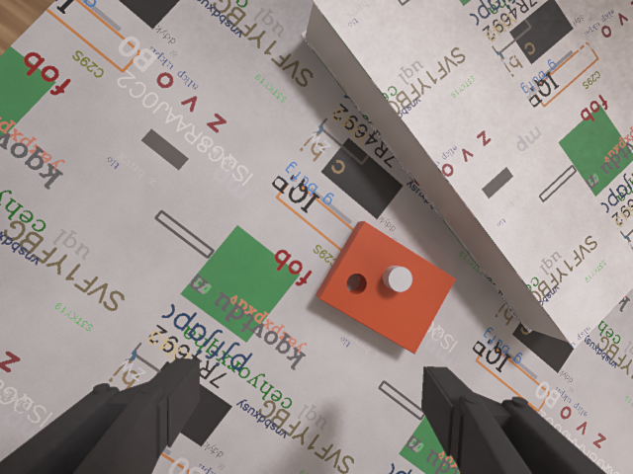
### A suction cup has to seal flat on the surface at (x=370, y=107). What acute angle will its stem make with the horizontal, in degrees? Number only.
0

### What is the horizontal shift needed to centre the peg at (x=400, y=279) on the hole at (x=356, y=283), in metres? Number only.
0.02

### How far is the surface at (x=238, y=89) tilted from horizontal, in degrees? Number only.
0

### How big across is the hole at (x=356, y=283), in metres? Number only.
0.01

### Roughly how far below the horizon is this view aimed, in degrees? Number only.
80

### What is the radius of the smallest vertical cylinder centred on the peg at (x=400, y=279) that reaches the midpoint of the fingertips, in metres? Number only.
0.06

